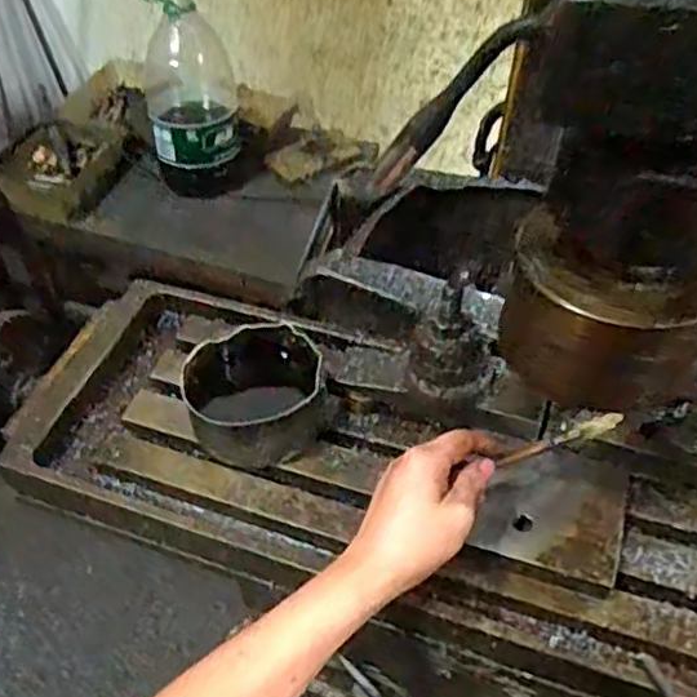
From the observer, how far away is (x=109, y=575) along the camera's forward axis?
4.944ft

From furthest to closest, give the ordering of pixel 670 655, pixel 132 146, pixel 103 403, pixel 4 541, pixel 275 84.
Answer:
pixel 275 84 → pixel 132 146 → pixel 4 541 → pixel 103 403 → pixel 670 655

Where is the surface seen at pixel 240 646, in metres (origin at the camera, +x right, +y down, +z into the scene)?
(-0.058, 0.162, 0.384)

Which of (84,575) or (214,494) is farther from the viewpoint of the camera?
(84,575)

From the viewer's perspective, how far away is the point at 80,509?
24.53 inches

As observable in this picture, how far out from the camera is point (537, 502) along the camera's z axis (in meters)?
0.539

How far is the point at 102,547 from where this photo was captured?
151.4 cm

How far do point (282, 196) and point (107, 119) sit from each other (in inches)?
18.98

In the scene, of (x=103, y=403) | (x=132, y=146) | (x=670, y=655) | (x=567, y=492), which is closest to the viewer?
(x=670, y=655)

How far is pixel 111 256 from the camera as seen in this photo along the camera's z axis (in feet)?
5.230

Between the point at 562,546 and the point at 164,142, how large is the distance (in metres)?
1.225

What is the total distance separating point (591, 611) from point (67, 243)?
140.3cm

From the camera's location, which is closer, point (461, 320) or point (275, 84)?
point (461, 320)

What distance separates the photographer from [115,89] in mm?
1770

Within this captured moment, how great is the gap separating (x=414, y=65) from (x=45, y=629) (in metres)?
1.420

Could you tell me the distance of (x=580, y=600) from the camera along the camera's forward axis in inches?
19.67

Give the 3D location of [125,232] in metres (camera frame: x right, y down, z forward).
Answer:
(-0.471, -0.239, 1.568)

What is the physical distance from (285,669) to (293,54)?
161.9 cm

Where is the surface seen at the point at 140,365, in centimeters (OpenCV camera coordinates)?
(-20.1, 1.8, 70.1)

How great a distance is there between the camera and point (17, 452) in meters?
0.577

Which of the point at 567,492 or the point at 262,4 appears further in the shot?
the point at 262,4

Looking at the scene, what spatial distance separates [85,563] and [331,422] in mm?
1103

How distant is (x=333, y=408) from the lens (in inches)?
24.24
